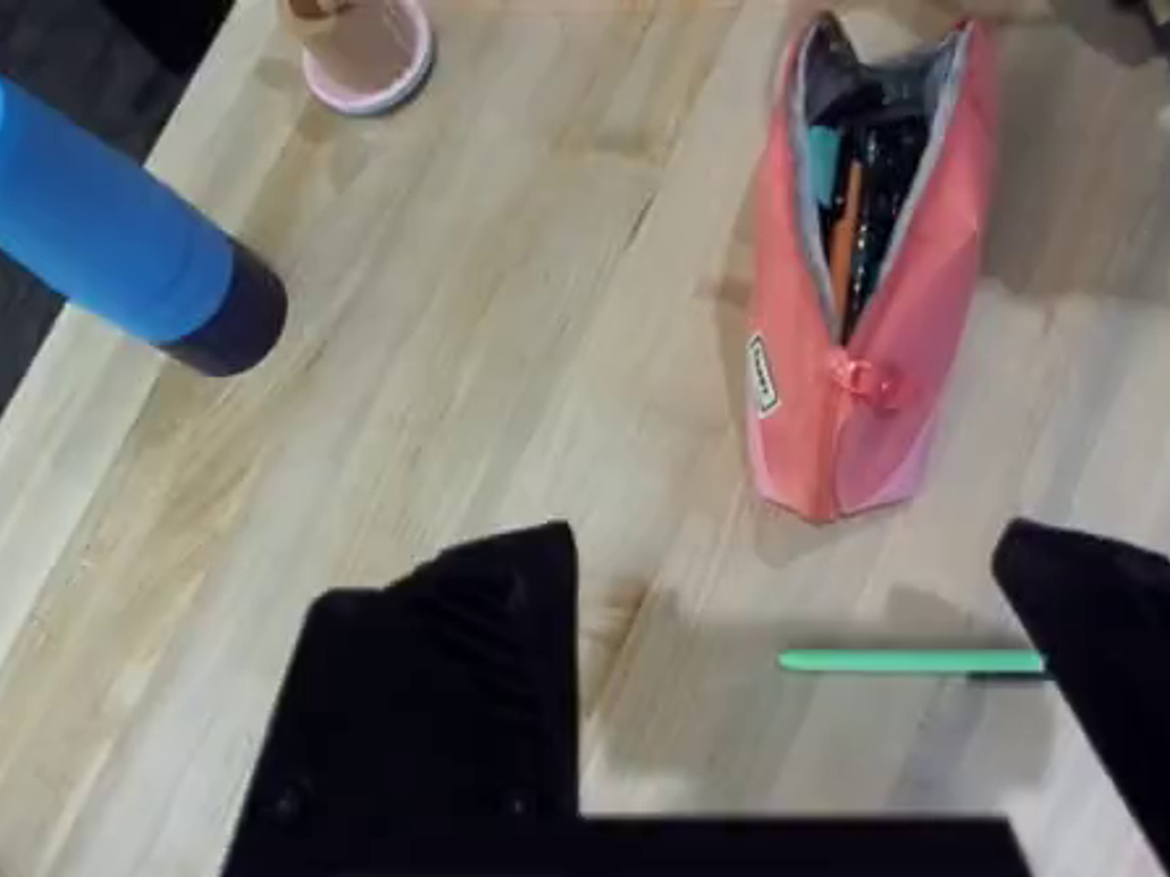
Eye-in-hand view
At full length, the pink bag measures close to 22.1 centimeters.
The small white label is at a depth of 43.1 centimeters.
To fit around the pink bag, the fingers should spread 9.5 centimeters.
